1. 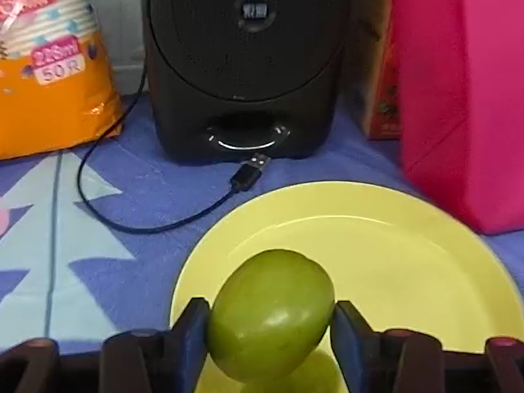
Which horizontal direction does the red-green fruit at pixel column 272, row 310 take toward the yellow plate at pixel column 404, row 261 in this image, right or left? Right.
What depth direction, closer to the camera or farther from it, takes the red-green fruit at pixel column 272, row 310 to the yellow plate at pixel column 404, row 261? Farther.
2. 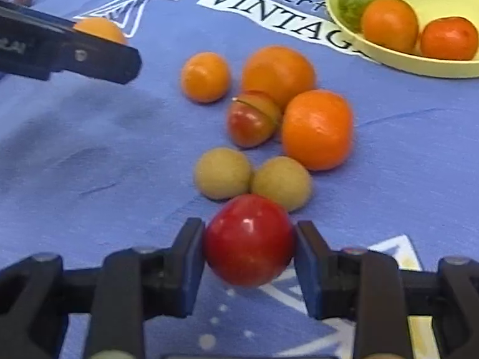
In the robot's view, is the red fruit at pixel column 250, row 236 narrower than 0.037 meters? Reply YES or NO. YES.
